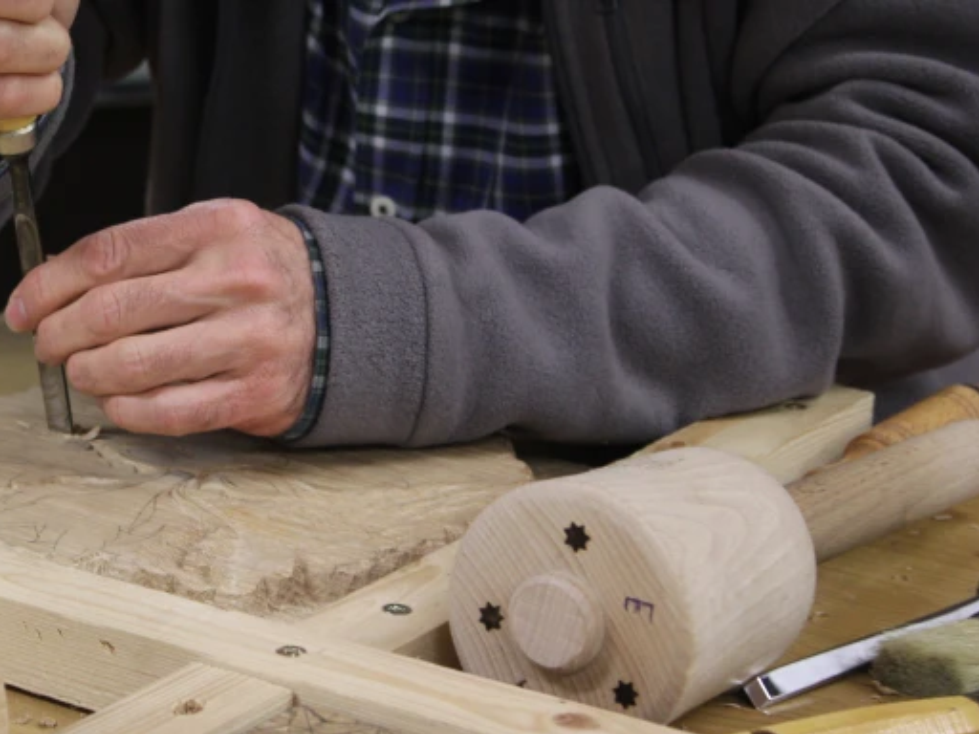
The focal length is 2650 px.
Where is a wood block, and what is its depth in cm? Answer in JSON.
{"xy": [197, 501], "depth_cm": 118.1}
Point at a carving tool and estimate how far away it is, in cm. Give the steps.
Location: (31, 249)
Endpoints: (8, 119), (62, 432)
Span in the image = √((62 - 8)² + (432 - 119)²) = 318 px
True span ≈ 15.1 cm
Depth = focal length × true span / span in the image = 2650 × 15.1 / 318 = 125.8 cm
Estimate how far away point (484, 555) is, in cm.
103.9
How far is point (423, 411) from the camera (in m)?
1.238
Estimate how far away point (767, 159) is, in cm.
133.0
